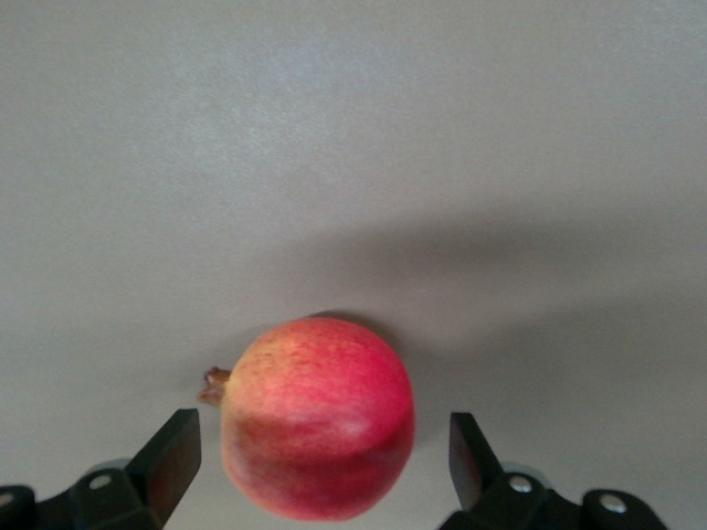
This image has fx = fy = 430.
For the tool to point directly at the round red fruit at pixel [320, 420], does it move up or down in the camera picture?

For pointing at the round red fruit at pixel [320, 420], the required shift in the wrist image is up.

